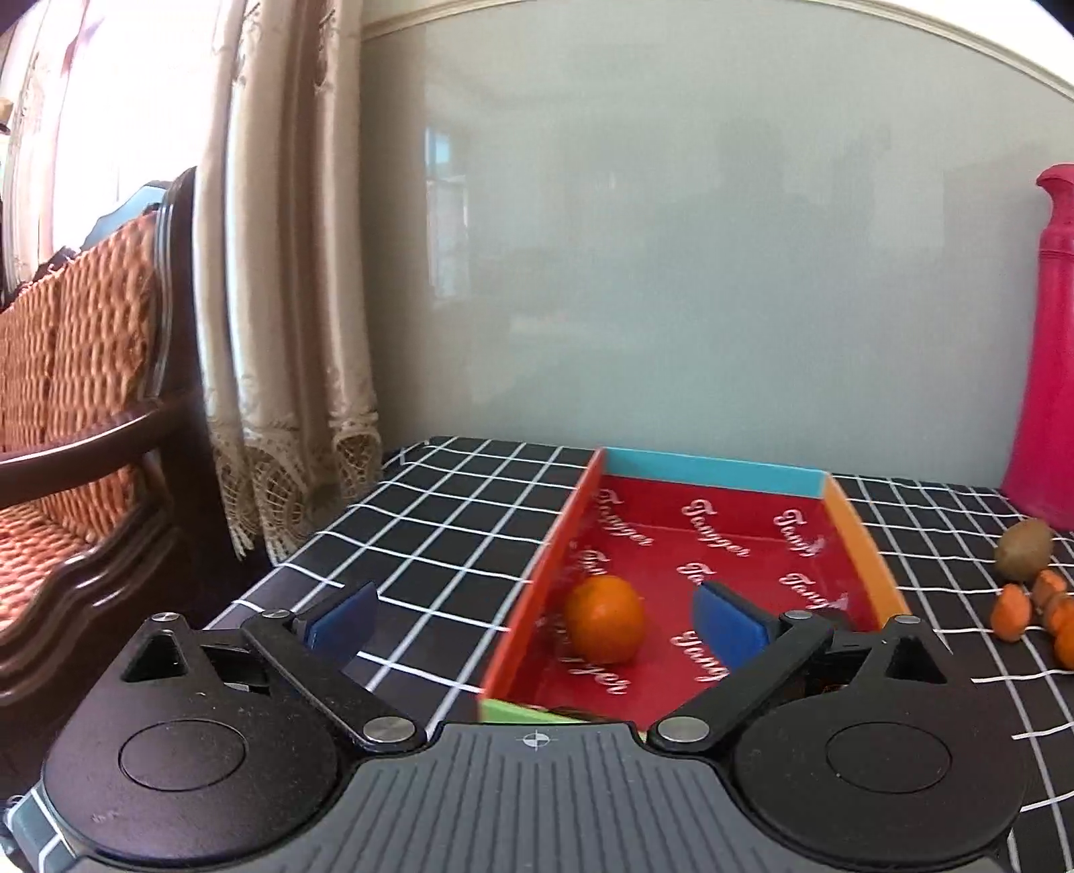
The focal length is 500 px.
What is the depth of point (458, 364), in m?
0.582
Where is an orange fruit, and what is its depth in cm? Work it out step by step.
Location: (602, 610)
Opposite edges: (566, 627), (643, 612)
Apparent size = sqrt((643 - 566)^2 + (627 - 612)^2) = 78 px
Physical size: about 3.6 cm
Depth = focal length * physical size / apparent size = 500 * 3.6 / 78 = 23.1 cm
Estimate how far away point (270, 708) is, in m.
0.060
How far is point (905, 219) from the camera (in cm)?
37.1
